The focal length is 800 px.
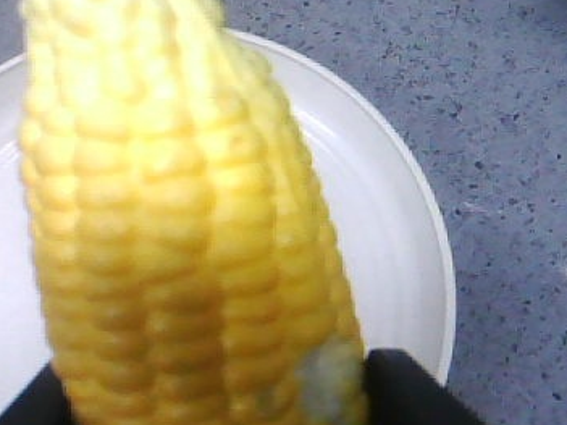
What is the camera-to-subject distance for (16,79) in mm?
276

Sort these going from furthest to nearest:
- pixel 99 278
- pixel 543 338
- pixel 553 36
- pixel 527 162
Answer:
pixel 553 36, pixel 527 162, pixel 543 338, pixel 99 278

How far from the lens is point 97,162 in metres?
0.091

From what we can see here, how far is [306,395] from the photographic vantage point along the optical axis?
0.097 m

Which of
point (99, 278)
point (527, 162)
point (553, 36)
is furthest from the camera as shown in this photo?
point (553, 36)

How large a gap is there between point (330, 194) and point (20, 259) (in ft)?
0.357

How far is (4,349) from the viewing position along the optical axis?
254mm

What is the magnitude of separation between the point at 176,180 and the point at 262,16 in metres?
0.240

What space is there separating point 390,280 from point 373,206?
0.026m

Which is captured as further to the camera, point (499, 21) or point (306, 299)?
point (499, 21)

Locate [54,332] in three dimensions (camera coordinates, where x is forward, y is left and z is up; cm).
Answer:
(9.8, 2.9, -1.5)

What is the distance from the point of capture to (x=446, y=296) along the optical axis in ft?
0.809

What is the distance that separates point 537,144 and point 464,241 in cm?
4.8

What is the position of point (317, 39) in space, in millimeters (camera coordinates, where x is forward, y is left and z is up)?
(315, -13, 68)

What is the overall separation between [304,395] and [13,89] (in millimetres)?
215

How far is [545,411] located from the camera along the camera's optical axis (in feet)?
0.858

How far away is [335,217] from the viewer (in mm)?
274

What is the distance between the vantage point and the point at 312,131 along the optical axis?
11.20 inches

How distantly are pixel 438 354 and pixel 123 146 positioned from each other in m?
0.167

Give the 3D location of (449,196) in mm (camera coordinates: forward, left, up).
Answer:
(290, -59, 6)

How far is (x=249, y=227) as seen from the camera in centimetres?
9.3

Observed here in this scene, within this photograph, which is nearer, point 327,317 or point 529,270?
point 327,317
